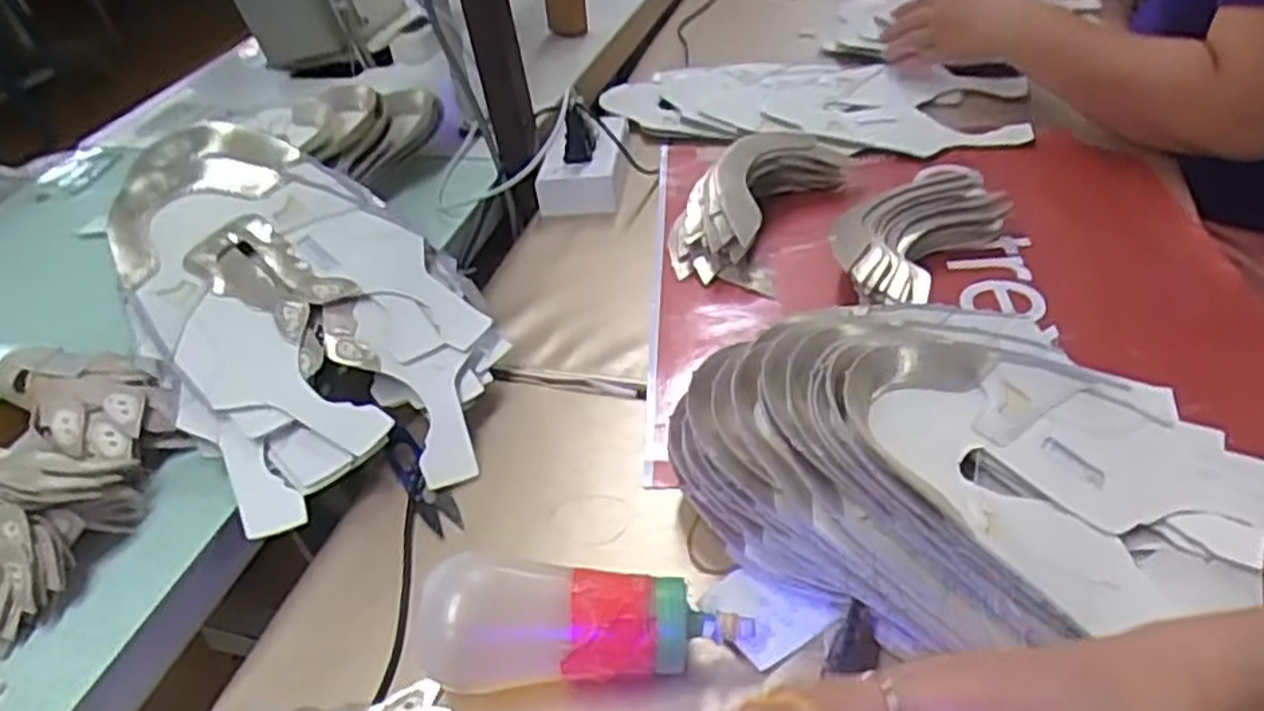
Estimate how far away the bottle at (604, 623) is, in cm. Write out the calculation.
Endpoints: (420, 591), (750, 632)
True size ≈ 16.4 cm
Size in the image = √((750 - 420)² + (632 - 591)²) = 333 px
Focal length ≈ 860 px
Depth = focal length · true size / size in the image = 860 · 16.4 / 333 = 42.4 cm
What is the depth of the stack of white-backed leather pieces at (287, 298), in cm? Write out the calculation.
Endpoints: (229, 122), (434, 489)
True size ≈ 29.0 cm
Size in the image = √((434 - 229)² + (489 - 122)²) = 420 px
Depth = focal length · true size / size in the image = 860 · 29.0 / 420 = 59.4 cm
